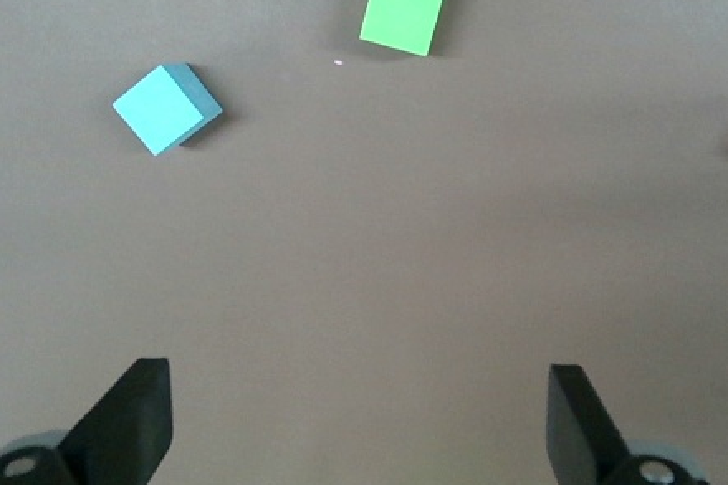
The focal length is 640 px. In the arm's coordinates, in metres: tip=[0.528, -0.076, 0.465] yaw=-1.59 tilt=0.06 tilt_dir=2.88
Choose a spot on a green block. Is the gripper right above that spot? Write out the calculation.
Green block: pixel (402, 12)
Where the gripper would land: (397, 145)
Error right in the picture ≈ 0.009 m
Error up in the picture ≈ 0.123 m
Picture right, in the arm's axes = (cos(yaw), sin(yaw)) = (cos(-1.59), sin(-1.59)) = (-0.019, -1.000)
Picture up, in the arm's axes = (-sin(yaw), cos(yaw)) = (1.000, -0.019)
Move = error right · picture right + error up · picture up = 0.009 · (-0.019, -1.000) + 0.123 · (1.000, -0.019) = (0.123, -0.011) m
New position = tip + move = (0.528, -0.076) + (0.123, -0.011) = (0.651, -0.087) m
Length of the move = √(0.123² + (-0.011)²) = 0.123 m
Lined up (within 0.02 m)? 0.123 ≥ 0.02, so no
